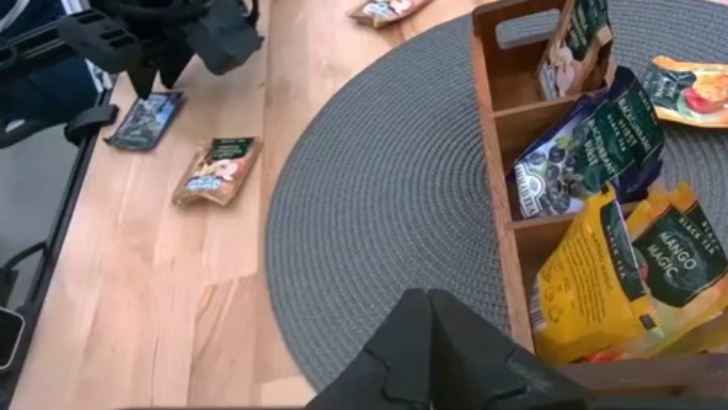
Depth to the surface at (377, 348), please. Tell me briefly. 7.3cm, roughly.
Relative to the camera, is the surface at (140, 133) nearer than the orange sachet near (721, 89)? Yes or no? no
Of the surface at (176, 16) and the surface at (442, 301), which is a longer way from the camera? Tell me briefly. the surface at (176, 16)
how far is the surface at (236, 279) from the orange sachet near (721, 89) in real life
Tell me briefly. About 33.3cm, straight-line.
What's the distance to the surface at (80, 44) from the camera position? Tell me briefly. Somewhere near 37.5cm.
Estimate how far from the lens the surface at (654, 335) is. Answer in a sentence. Its depth is about 16.6cm.
